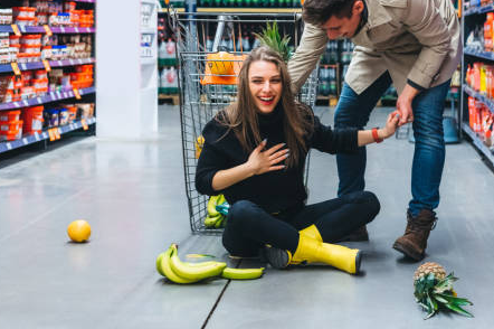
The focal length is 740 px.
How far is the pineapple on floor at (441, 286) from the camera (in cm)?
251.4
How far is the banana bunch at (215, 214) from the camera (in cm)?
353.3
